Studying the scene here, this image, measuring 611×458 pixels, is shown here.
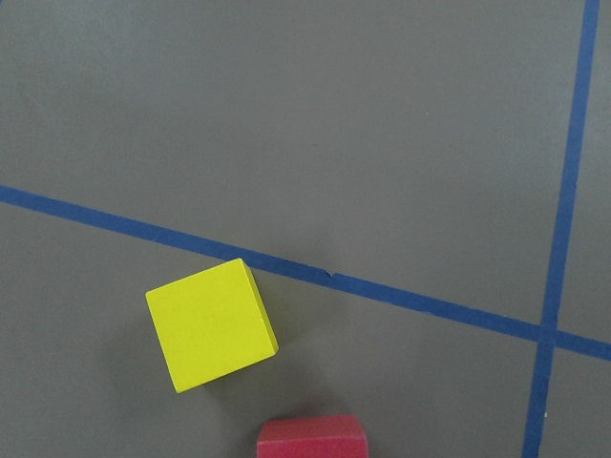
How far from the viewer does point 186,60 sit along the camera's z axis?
0.296 metres

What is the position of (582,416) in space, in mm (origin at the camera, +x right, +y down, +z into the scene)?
(159, 106, 252)

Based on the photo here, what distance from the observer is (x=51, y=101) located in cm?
28.9

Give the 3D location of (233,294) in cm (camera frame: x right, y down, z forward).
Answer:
(-3.5, 3.1, 21.5)

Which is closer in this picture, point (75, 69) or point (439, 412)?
point (439, 412)

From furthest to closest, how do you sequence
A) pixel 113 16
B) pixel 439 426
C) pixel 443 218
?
pixel 113 16
pixel 443 218
pixel 439 426

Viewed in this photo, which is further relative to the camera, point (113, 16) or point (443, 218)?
point (113, 16)

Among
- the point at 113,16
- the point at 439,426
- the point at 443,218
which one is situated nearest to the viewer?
the point at 439,426

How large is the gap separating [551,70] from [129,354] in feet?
1.068

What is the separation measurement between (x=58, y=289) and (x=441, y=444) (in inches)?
9.43

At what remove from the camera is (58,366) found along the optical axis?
25.5cm

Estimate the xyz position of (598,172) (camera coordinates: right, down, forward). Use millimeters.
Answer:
(187, -38, 283)

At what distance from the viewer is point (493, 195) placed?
0.279 metres

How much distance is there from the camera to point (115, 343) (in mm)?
258

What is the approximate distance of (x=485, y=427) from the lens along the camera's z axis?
0.250 m

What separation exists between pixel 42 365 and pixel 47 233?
7.8cm

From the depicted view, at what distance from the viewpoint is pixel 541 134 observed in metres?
0.288

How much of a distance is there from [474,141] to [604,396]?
0.169 meters

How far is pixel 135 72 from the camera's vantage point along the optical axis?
11.57 inches

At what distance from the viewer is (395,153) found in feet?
0.932

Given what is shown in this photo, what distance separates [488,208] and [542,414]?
123mm

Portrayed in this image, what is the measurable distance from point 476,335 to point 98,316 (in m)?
0.223
